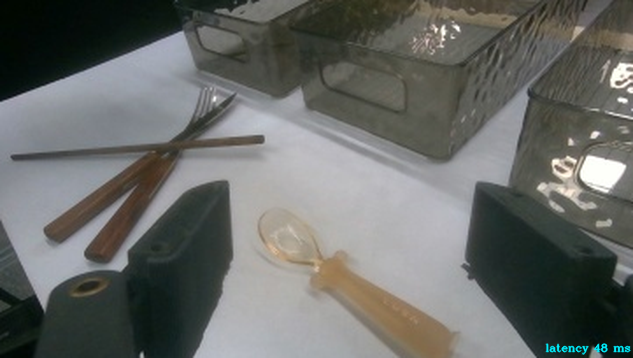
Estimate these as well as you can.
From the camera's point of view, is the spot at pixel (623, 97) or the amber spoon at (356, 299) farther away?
the spot at pixel (623, 97)

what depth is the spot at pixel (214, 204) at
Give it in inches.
3.3 inches

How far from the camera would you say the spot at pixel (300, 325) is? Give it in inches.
7.9 inches

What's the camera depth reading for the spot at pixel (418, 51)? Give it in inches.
16.5 inches

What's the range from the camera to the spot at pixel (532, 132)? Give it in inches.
8.2 inches

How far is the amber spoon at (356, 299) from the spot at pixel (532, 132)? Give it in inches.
5.2 inches

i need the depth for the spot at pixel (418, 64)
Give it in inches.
9.6 inches

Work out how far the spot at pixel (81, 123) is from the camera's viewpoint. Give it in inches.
15.5 inches

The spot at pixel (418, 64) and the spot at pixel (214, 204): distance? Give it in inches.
7.8 inches

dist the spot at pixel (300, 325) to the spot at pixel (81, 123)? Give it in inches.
13.1 inches

